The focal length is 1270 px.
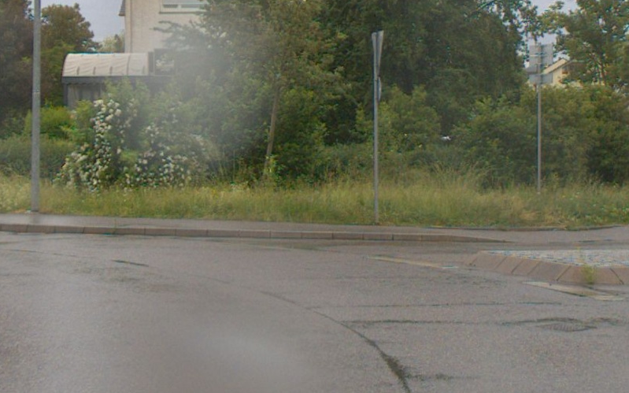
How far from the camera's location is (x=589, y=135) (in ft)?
98.0

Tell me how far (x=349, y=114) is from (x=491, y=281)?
2203cm

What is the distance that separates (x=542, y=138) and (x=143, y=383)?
67.6 feet

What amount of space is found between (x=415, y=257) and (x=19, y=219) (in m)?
8.03

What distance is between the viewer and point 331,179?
27.6 meters

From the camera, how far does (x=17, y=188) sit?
2376 cm

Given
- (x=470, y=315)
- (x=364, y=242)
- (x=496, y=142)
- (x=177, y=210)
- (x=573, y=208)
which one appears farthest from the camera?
(x=496, y=142)

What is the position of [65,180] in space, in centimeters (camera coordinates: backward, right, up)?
(-2730, -536, 32)

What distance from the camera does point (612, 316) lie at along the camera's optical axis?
36.0 ft

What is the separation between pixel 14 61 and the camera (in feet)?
178

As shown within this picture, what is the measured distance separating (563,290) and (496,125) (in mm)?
16669

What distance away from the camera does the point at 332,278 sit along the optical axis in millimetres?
12768

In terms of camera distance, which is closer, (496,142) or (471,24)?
(496,142)

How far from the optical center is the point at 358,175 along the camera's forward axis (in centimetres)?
2608

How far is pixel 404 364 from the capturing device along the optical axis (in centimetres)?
821

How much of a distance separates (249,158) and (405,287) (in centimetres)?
1605

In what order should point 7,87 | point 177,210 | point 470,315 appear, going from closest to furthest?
point 470,315 < point 177,210 < point 7,87

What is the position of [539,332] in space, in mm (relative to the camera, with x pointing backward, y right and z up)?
(-9783, 1704, -982)

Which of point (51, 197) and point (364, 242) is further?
point (51, 197)

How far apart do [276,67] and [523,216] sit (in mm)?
5589

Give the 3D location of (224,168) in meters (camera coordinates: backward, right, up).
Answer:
(-27.78, -1.97, 0.60)

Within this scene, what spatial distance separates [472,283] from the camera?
505 inches

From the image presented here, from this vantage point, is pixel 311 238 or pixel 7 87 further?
pixel 7 87
